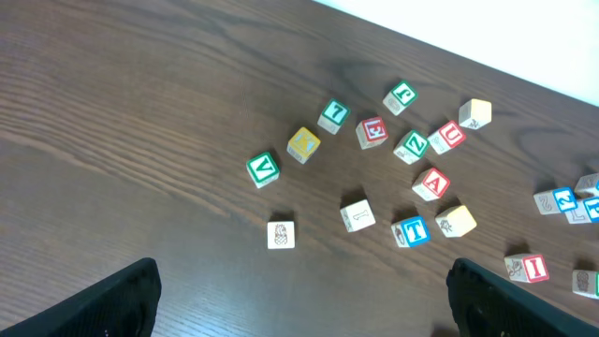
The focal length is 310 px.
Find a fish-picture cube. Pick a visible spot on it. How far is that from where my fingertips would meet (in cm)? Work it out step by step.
Where the fingertips would meet: pixel (298, 276), depth ≈ 9.5 cm
Fish-picture cube: pixel (263, 168), depth ≈ 36.5 cm
Forward = object depth - fingertip depth = 36.5 - 9.5 = 27.0 cm
Right of the fingertips ≈ -4.5 cm
Down from the fingertips ≈ -3.4 cm
Distance = √(forward² + right² + down²) = √(27.0² + (-4.5)² + (-3.4)²) = 27.6 cm
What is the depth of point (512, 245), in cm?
40.9
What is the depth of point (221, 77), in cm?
42.2
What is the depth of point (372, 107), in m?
0.436
